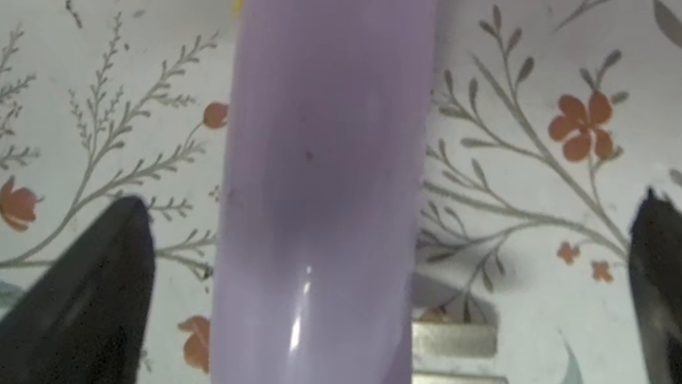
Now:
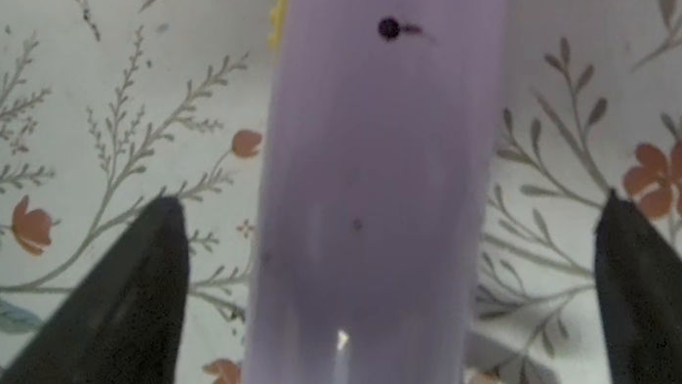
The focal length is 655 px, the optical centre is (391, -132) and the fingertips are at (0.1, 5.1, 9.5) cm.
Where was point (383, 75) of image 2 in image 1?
[329, 27]
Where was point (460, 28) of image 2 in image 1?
out of view
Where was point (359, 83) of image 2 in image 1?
[309, 34]
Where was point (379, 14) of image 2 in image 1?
out of view
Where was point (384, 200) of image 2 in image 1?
[330, 133]
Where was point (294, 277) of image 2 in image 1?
[255, 211]
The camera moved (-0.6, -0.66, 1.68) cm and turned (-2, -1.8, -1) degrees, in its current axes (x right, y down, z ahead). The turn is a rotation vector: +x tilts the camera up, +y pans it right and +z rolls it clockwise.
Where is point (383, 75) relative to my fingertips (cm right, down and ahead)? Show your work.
In image 1: (329, 27)
Lens distortion: small
With the camera's turn undone = (329, 27) rotated by (2, 1.8, 1) degrees = (348, 2)
Parallax in y = 2 - 75 = -73 px
Pixels from centre = 2 - (-132) = 134 px
Depth = (focal length × move down - pixels from centre × move ahead) / parallax = (655 × (-0.66) - 134 × 1.68) / (-73) = (-432.3 - 225.12) / (-73) = -657.42 / (-73) = 9.0 cm
Right of the camera = (x - centre x) × depth / focal length = (383 - 391) × 9.0 / 655 = -0.1 cm
Down from the camera = (y - centre y) × depth / focal length = (75 - (-132)) × 9.0 / 655 = 2.8 cm
From the fingertips = (right, down, depth) - fingertips = (-0.1, 2.8, 9.0) - (0.1, 5.1, 9.5) = (-0.2, -2.3, -0.5) cm
Would closing now pinch that exact spot? no
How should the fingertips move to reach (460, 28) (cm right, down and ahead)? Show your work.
In image 1: out of view, so can't triangulate
Estimated depth ≈ 9.4 cm
Right of the camera ≈ 1.0 cm
Down from the camera ≈ 2.1 cm
From the fingertips = (right, down, depth) - fingertips = (1.0, 2.1, 9.4) - (0.1, 5.1, 9.5) = (0.9, -3.0, -0.1) cm
Would closing now pinch that exact spot? no
